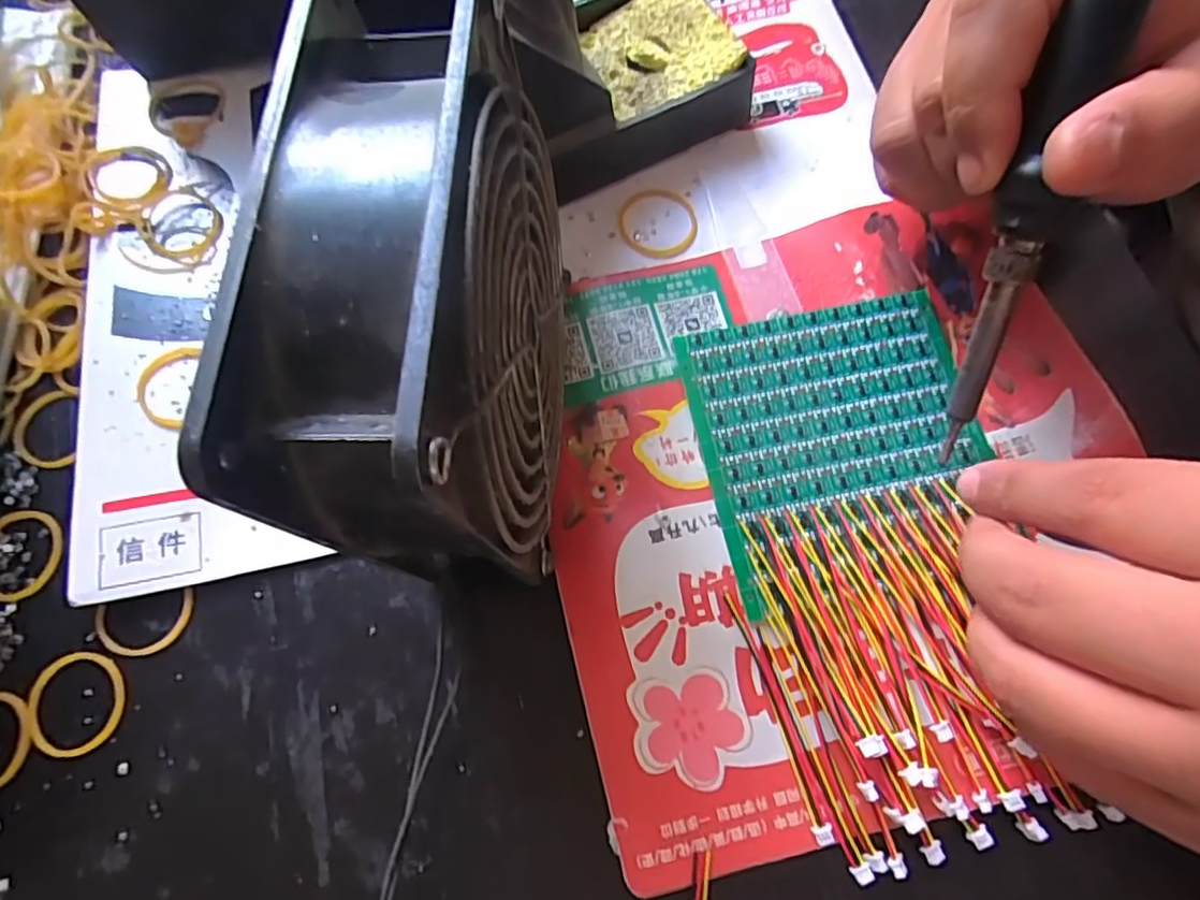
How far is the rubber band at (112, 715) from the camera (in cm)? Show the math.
Edge pixels: (77, 651), (77, 758)
True span ≈ 3.3 cm
Span in the image = 758 - 651 = 107 px
Focal length ≈ 630 px
Distance from the camera = focal length · true span / span in the image = 630 · 3.3 / 107 = 19.4 cm
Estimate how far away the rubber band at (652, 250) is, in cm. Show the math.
Edge pixels: (616, 223), (698, 223)
True span ≈ 3.2 cm
Span in the image = 698 - 616 = 82 px
Distance from the camera = focal length · true span / span in the image = 630 · 3.2 / 82 = 24.6 cm
